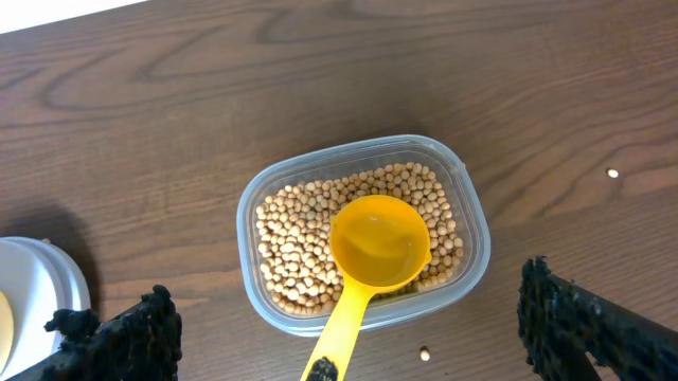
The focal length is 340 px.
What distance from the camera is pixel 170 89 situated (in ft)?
1.172

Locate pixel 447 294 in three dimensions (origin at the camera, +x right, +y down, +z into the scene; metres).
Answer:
(0.068, 0.065, 0.210)

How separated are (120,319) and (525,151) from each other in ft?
1.095

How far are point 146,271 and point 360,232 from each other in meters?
0.195

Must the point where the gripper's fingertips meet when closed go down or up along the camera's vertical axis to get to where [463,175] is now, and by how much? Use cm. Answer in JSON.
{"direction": "up", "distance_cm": 4.4}

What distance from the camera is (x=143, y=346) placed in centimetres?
8.2

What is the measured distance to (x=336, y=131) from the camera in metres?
0.331

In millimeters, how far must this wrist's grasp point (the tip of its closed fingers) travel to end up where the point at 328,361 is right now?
115

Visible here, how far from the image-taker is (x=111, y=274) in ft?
0.972

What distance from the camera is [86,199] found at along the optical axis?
1.053 ft

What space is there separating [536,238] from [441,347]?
122 mm

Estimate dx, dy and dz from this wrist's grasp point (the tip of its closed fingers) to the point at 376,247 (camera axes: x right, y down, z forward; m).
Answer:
(0.028, 0.004, 0.137)

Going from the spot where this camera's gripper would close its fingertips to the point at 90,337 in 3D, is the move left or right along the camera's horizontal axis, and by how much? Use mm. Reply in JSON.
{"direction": "left", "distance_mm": 51}

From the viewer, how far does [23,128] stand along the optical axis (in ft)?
1.151

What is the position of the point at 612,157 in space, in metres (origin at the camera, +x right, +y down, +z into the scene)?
(0.253, -0.029, 0.311)

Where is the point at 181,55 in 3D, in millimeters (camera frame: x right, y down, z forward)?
(-167, -145, 371)

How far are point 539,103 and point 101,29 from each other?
1.577 ft

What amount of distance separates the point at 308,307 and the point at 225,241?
0.115m

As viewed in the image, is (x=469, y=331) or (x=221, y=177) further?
(x=221, y=177)

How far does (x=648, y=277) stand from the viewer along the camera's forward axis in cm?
27.5

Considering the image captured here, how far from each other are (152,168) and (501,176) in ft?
1.071

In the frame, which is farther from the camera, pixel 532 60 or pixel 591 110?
pixel 532 60

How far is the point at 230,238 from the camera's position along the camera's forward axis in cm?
30.1

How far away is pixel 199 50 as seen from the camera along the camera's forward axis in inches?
14.65

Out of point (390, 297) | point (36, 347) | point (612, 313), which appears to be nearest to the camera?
point (612, 313)

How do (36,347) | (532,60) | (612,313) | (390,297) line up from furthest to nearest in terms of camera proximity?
1. (532,60)
2. (36,347)
3. (390,297)
4. (612,313)

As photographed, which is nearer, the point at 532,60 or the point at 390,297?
the point at 390,297
